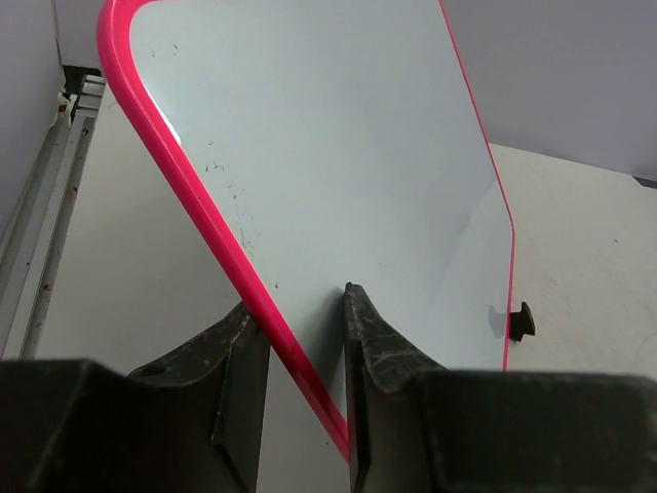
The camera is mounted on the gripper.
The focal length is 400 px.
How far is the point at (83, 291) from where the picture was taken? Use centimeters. 27.2 centimeters.
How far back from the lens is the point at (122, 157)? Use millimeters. 366 millimeters.
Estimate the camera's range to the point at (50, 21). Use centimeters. 41.2 centimeters.
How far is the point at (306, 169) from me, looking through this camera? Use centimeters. 15.1 centimeters.
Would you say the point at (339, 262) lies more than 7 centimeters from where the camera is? Yes.
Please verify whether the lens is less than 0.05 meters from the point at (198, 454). No.
